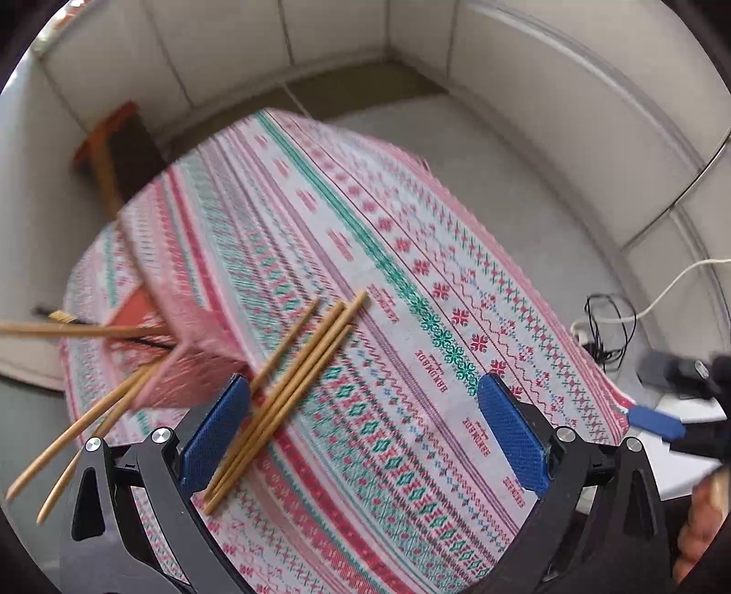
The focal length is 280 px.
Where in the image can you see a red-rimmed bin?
(113, 145)

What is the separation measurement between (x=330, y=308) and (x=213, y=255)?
0.147 m

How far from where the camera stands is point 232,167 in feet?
1.014

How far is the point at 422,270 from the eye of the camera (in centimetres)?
25.6

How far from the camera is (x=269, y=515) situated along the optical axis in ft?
0.603

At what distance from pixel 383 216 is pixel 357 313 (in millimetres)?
105

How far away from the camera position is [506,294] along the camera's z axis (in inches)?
9.64

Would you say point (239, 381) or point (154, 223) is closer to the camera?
point (239, 381)

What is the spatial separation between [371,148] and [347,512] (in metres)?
0.393

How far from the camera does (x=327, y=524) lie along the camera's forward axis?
7.15 inches

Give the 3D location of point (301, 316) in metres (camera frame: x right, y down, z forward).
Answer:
(-0.056, 0.014, 0.245)

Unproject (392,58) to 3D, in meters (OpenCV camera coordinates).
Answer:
(0.118, -1.037, 0.871)

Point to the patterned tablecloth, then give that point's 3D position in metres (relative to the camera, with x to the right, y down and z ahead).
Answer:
[410, 283], at (0.041, -0.015, 0.252)

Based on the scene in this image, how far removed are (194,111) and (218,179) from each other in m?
0.788

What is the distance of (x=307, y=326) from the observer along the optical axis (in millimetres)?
241

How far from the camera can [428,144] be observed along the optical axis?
663mm

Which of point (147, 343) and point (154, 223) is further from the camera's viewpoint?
point (154, 223)

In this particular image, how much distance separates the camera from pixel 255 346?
0.237 m

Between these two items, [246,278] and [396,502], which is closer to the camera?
[396,502]

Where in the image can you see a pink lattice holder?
[192,365]
